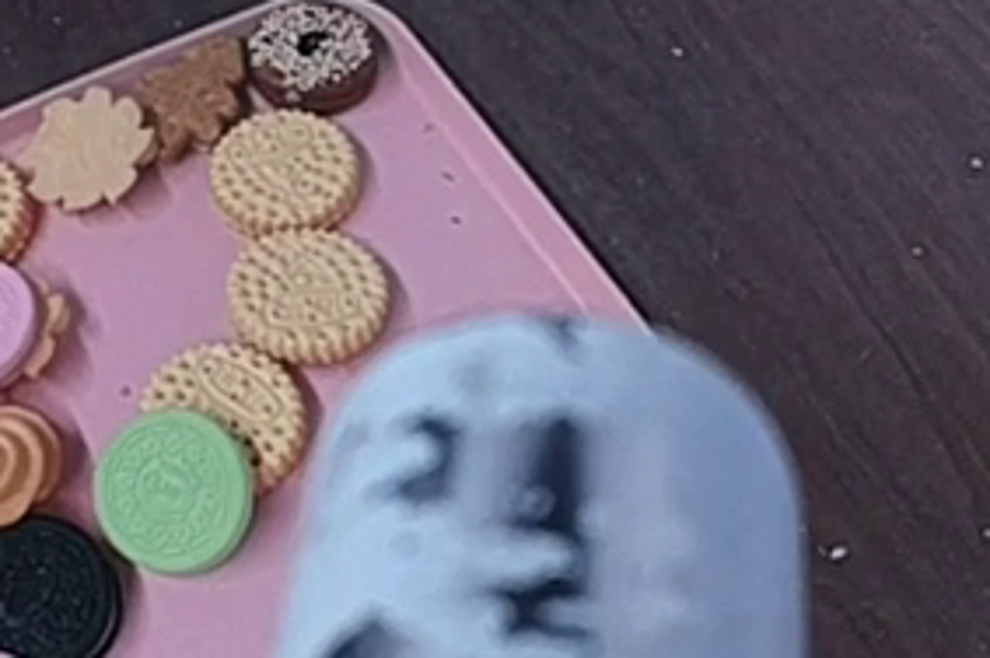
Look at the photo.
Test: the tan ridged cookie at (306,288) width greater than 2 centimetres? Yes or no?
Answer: yes
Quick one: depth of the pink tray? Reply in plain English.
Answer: The z-distance from the camera to the pink tray is 37.9 centimetres.
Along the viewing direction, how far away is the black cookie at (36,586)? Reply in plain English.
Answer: In camera coordinates, the black cookie at (36,586) has a depth of 29.2 centimetres.
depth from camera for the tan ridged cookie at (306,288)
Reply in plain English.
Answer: Seen from the camera, the tan ridged cookie at (306,288) lies at a depth of 34.6 centimetres.
